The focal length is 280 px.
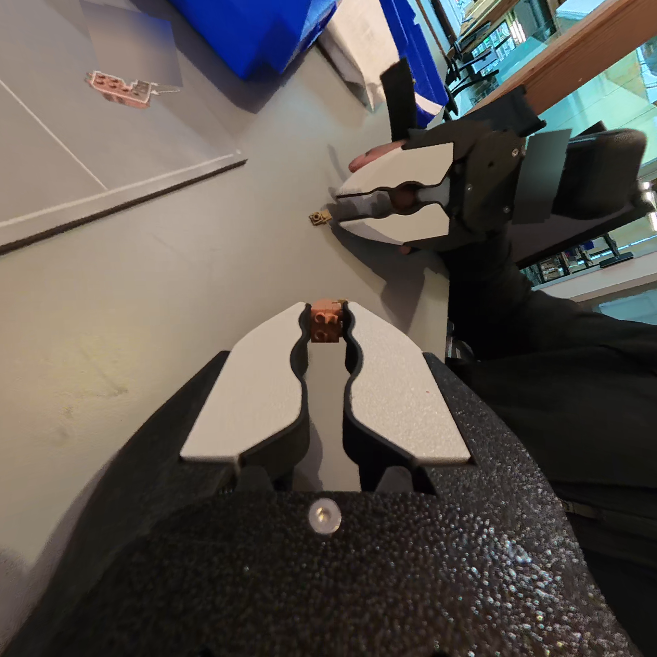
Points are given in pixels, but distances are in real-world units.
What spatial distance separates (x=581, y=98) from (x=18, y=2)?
17.617 feet

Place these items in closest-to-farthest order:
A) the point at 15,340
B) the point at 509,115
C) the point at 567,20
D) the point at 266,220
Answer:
the point at 15,340 < the point at 266,220 < the point at 509,115 < the point at 567,20

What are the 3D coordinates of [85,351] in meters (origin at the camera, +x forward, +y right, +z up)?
(0.100, -0.088, -0.008)

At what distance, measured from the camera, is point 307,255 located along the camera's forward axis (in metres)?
0.200

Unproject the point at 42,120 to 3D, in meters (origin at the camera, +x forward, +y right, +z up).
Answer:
(0.110, -0.114, 0.083)

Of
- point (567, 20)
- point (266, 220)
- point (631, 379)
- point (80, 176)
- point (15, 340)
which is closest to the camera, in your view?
point (15, 340)

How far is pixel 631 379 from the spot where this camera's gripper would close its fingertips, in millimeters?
337

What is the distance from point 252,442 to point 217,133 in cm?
18.9

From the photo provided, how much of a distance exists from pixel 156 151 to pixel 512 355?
17.88 inches

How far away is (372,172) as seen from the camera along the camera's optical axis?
0.204 metres

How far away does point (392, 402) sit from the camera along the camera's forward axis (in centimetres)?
7.6

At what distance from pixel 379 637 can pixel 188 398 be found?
2.53 inches

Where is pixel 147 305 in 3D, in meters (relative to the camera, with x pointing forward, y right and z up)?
(0.118, -0.078, 0.010)

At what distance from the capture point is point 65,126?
0.115 meters

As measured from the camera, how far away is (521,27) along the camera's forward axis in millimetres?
4101

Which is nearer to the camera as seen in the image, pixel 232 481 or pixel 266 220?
pixel 232 481

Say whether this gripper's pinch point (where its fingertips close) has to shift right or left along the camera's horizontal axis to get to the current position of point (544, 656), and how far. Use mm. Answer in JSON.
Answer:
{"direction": "right", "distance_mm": 29}

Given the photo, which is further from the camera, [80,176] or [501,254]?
[501,254]

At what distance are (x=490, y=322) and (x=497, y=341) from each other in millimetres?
31

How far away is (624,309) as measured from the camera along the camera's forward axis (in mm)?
2648

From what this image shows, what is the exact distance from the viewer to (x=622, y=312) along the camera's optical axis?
2668 mm

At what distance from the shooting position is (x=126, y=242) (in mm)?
120

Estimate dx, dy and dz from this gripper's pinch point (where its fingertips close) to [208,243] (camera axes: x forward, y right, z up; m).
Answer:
(0.004, -0.063, 0.035)

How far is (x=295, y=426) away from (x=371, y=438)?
19mm

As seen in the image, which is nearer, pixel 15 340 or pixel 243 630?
pixel 243 630

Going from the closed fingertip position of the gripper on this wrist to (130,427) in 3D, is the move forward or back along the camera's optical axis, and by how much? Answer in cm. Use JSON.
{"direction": "back", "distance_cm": 4.0}

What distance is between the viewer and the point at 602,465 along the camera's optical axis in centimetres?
23.0
